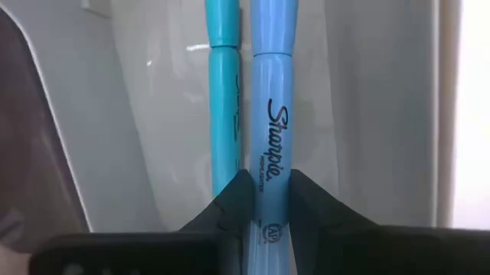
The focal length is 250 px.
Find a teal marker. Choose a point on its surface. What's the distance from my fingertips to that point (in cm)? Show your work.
Where the fingertips would meet: at (267, 181), depth ≈ 10.9 cm
Teal marker: at (223, 99), depth ≈ 12.7 cm
Forward = object depth - fingertip depth = 12.7 - 10.9 = 1.8 cm
Right of the fingertips ≈ -2.1 cm
Down from the fingertips ≈ -3.9 cm
Straight-line distance = sqrt(forward^2 + right^2 + down^2) = sqrt(1.8^2 + (-2.1)^2 + (-3.9)^2) = 4.8 cm
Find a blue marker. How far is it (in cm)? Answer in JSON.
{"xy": [267, 114], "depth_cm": 8.8}
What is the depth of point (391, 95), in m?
0.09
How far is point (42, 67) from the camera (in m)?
0.10
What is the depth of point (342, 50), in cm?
12.4
